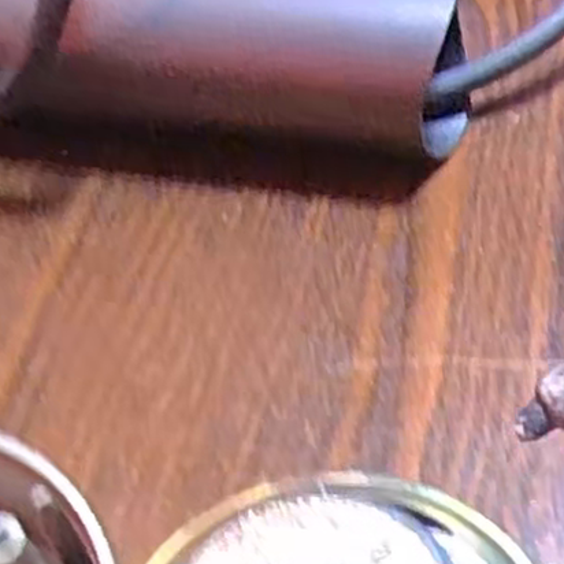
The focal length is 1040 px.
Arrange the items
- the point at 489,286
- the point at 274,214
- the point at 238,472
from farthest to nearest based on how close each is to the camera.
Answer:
the point at 274,214 → the point at 489,286 → the point at 238,472

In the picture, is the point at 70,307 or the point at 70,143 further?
the point at 70,143

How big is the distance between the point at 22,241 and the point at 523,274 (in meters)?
0.111

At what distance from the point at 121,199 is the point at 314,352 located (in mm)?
66

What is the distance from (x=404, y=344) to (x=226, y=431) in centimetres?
3.9

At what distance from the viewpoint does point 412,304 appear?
21.0 centimetres

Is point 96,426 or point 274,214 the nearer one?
point 96,426

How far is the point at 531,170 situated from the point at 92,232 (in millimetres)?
100

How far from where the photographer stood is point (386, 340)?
20.5 cm

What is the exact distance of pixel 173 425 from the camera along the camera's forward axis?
0.198m

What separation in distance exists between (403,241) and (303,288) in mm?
24

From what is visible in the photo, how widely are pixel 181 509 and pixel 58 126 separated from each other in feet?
0.358

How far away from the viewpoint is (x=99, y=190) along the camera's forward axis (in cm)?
24.7

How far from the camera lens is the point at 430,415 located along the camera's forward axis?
19.1 centimetres

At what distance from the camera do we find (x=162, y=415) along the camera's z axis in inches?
7.88

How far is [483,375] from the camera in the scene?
196mm

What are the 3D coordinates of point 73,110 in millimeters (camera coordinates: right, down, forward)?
(-49, -40, 252)

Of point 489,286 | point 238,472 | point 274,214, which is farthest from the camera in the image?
point 274,214

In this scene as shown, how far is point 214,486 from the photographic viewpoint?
0.616 feet

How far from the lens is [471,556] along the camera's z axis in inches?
6.36

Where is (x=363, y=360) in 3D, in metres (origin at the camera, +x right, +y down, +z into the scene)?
(0.016, 0.015, 0.203)

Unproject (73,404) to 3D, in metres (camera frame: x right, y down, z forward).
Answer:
(-0.040, 0.024, 0.206)

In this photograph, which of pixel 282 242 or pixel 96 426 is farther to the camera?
pixel 282 242
